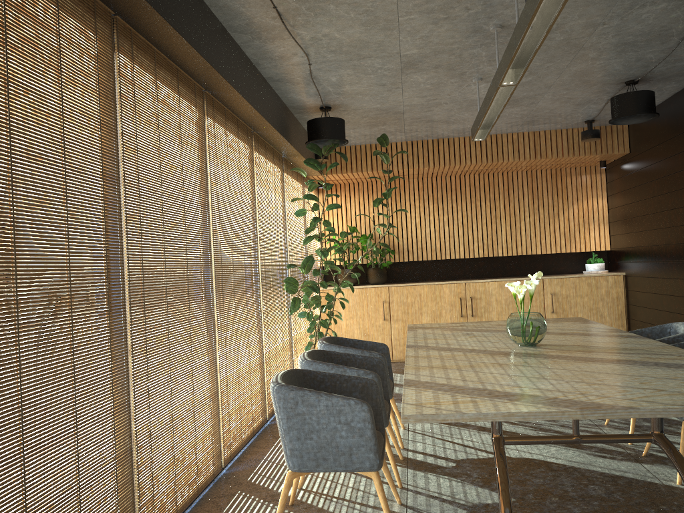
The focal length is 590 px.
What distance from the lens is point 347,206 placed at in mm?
10424

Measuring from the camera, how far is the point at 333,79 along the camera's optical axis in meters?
5.99

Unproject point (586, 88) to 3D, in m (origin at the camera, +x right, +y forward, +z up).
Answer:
(2.81, 6.82, 1.93)

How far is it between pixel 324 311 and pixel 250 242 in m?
2.85

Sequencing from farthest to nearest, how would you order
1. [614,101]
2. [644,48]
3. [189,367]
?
[614,101], [644,48], [189,367]

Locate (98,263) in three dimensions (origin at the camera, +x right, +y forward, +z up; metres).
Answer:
(-1.24, 3.01, -0.04)

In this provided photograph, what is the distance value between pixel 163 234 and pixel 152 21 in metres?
1.29

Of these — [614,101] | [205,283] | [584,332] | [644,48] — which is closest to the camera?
[205,283]

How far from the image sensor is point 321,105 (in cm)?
692

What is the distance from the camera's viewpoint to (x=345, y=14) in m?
4.48

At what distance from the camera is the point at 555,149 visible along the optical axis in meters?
8.93

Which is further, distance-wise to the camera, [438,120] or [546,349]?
[438,120]

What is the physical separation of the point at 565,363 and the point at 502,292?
6.02m

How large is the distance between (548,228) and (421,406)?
805 centimetres

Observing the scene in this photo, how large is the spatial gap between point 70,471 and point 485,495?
2622 mm

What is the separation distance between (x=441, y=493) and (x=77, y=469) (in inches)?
94.4

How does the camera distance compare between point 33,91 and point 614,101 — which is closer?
point 33,91

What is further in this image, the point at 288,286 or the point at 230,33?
the point at 288,286

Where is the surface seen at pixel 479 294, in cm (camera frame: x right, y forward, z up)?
(221, 955, -61)

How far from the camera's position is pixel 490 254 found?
33.2 ft

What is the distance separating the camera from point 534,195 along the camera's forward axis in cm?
1006

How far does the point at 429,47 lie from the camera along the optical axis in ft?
17.3

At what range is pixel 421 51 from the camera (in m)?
5.34
